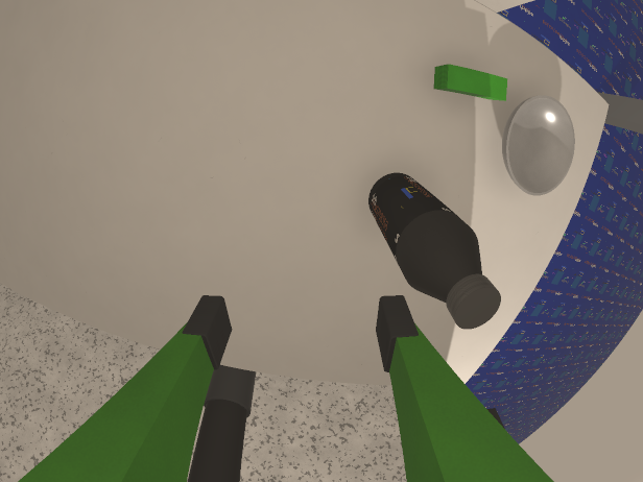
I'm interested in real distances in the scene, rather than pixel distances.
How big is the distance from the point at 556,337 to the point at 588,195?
1.384m

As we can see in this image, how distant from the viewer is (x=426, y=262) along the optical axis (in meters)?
0.169

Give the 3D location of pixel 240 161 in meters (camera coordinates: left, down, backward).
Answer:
(0.081, -0.080, -0.273)

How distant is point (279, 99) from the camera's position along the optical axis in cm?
24.8

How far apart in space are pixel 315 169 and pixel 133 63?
232 mm

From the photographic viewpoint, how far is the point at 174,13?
19.6 centimetres

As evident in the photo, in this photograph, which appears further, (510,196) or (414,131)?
(510,196)

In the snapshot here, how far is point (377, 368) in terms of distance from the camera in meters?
0.428

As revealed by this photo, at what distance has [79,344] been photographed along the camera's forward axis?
0.501 m

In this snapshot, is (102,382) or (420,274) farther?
(102,382)

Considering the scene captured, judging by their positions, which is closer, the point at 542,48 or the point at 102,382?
the point at 542,48

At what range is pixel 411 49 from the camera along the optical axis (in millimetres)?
227

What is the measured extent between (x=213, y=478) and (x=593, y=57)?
2.282 m

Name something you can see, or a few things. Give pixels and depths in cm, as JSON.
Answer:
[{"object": "block", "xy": [470, 82], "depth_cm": 21.4}, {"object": "bottle", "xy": [433, 248], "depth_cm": 16.7}, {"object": "bowl", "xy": [538, 144], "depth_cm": 26.6}]

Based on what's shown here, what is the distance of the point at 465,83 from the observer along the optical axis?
215 mm

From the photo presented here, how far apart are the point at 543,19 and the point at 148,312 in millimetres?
1884

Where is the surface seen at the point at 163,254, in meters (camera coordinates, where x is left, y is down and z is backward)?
(0.194, 0.016, -0.318)

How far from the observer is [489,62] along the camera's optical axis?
0.749 feet
